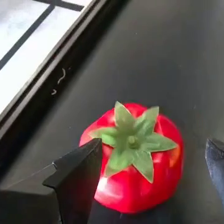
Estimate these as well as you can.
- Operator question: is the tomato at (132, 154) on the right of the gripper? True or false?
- False.
